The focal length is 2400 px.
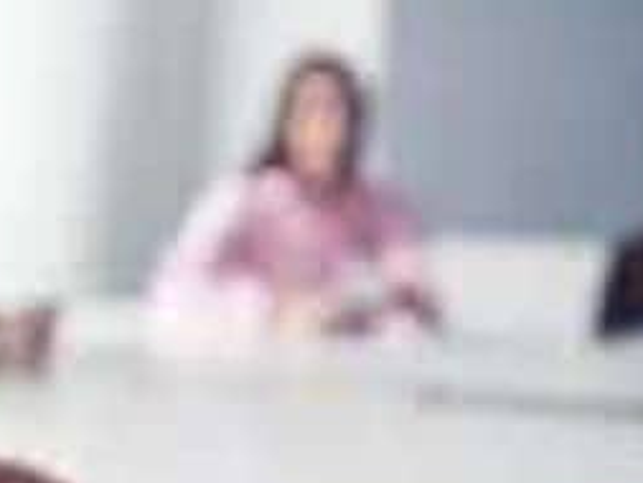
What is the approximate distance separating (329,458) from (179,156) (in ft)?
4.81

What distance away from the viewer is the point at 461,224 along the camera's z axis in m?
4.11

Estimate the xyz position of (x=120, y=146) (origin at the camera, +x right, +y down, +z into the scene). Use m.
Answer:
(-0.23, -0.11, 2.70)

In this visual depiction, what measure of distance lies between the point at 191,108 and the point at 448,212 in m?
1.02

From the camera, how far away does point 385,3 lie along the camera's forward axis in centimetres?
386

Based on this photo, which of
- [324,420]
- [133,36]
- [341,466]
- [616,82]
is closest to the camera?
[341,466]

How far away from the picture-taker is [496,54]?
4.05 meters

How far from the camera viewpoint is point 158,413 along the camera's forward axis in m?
1.99

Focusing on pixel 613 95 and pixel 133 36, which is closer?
pixel 133 36

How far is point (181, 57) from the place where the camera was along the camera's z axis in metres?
2.94

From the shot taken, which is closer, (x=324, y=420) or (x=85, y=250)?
(x=324, y=420)

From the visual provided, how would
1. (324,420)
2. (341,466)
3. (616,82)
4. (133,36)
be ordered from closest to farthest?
1. (341,466)
2. (324,420)
3. (133,36)
4. (616,82)

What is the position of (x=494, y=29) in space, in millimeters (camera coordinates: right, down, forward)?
(290, -357, 4034)

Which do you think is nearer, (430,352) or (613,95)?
(430,352)

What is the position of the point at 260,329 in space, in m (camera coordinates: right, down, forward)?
(-0.08, 0.11, 2.96)

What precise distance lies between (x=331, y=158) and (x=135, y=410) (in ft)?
5.49

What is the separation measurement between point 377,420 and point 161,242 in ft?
3.42

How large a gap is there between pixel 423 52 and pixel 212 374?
5.70ft

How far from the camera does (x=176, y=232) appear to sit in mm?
3044

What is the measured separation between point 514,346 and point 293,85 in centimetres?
70

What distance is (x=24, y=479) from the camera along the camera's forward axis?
1421mm

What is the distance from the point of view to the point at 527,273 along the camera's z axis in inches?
160

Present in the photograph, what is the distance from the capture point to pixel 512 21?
402 cm
